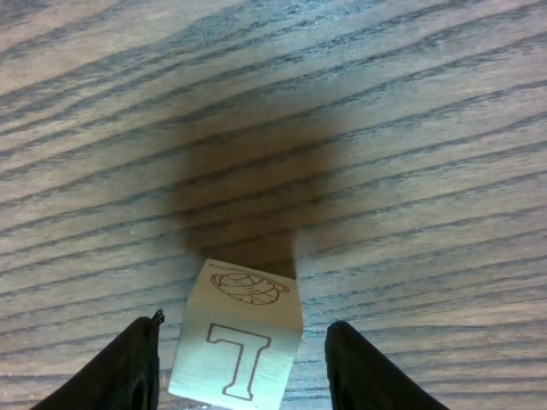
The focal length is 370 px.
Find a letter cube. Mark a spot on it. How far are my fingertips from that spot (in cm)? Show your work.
Where the fingertips would meet: at (251, 339), depth ≈ 9.5 cm
Letter cube: at (234, 346), depth ≈ 9.3 cm
Ahead = object depth - fingertip depth = 9.3 - 9.5 = -0.2 cm
Right of the fingertips ≈ -0.4 cm
Down from the fingertips ≈ 0.1 cm
Distance = √(ahead² + right² + down²) = √((-0.2)² + (-0.4)² + 0.1²) = 0.5 cm
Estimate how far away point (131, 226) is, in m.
0.12
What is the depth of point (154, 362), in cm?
7.5
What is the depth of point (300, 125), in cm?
11.0
